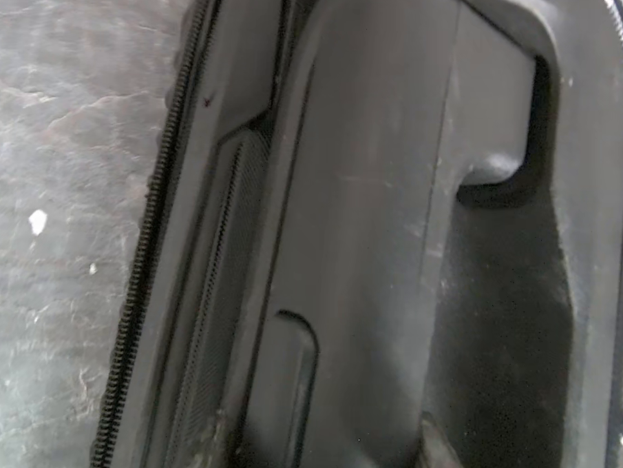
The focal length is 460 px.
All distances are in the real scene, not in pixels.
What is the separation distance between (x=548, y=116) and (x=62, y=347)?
238 millimetres

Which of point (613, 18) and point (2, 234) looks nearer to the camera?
point (613, 18)

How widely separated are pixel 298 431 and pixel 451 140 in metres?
0.052

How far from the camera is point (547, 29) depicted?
9.0cm

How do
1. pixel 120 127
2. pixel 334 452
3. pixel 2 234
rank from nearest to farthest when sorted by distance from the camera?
pixel 334 452, pixel 2 234, pixel 120 127

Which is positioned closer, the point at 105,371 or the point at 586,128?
the point at 586,128

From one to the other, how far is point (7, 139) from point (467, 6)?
22.3 centimetres

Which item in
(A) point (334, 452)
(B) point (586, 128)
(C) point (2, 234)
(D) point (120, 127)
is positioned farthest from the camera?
(D) point (120, 127)

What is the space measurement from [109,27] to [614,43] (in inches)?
9.26

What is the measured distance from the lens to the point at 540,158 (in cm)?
9.4

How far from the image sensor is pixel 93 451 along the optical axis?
248 mm

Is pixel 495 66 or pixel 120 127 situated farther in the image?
pixel 120 127

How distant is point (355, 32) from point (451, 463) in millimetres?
68

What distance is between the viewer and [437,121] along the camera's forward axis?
0.080m

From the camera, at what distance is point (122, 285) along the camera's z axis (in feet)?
0.824

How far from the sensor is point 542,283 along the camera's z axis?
0.096 meters

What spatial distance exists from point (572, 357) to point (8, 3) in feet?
0.876

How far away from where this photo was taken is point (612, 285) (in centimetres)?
9.8

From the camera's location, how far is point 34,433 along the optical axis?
9.23 inches

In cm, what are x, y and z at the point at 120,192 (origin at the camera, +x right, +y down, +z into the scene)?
(-10.2, -2.2, 24.8)

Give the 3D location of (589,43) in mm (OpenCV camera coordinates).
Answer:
(59, -38, 95)

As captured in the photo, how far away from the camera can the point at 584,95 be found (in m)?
0.095

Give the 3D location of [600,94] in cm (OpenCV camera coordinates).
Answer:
(6.2, -2.8, 9.7)
